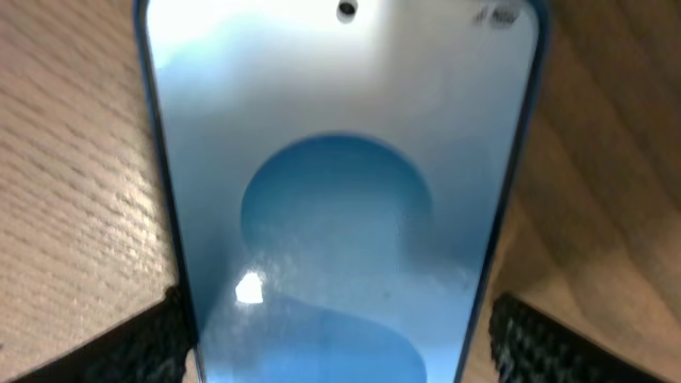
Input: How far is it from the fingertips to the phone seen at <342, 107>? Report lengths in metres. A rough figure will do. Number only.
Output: 0.06
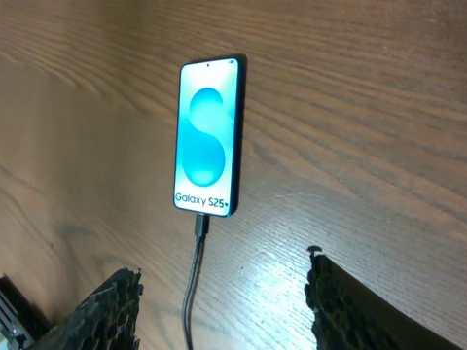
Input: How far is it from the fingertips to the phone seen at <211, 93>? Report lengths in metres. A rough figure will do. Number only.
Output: 0.25
